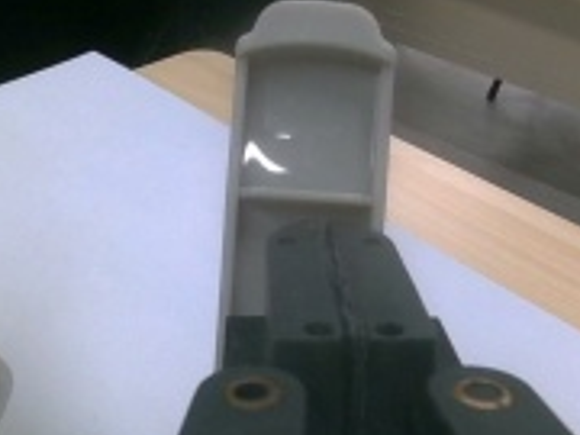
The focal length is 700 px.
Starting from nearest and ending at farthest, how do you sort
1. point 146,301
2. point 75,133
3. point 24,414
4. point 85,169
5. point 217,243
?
point 24,414
point 146,301
point 217,243
point 85,169
point 75,133

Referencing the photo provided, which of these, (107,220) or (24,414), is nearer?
(24,414)

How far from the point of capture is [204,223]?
0.341 meters

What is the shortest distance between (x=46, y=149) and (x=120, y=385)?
0.573ft

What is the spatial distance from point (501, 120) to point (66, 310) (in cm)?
169.4

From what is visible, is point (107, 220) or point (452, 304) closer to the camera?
point (452, 304)

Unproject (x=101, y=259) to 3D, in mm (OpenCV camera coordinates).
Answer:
(-86, 19, 316)

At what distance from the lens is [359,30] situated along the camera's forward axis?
143 millimetres

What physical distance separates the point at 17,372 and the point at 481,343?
18.5 centimetres

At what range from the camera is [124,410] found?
25.2 cm

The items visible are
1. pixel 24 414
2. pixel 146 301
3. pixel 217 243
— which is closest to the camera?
pixel 24 414

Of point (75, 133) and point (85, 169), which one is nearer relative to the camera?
point (85, 169)

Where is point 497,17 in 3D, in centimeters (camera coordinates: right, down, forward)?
(40.2, -38.8, 138.9)

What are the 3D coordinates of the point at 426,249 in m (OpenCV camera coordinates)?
(0.065, 0.015, 0.336)

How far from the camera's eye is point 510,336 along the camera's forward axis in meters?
0.295

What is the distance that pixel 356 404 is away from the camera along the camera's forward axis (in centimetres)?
7.9

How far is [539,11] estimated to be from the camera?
1334 millimetres

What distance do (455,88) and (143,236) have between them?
1749mm

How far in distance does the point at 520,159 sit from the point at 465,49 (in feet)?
1.176

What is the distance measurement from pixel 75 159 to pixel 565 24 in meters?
1.170

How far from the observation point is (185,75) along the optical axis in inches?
20.02

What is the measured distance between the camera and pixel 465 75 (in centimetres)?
202.4

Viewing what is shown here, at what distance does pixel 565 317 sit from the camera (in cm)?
33.9
